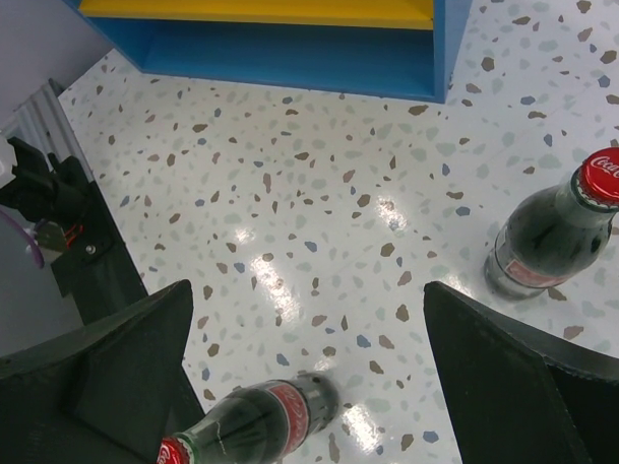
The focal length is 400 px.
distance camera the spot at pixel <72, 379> 7.5 cm
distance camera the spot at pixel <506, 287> 37.5 cm
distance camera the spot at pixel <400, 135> 51.9 cm
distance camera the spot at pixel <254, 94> 60.7 cm
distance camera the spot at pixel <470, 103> 50.1 cm
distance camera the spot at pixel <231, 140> 59.8 cm
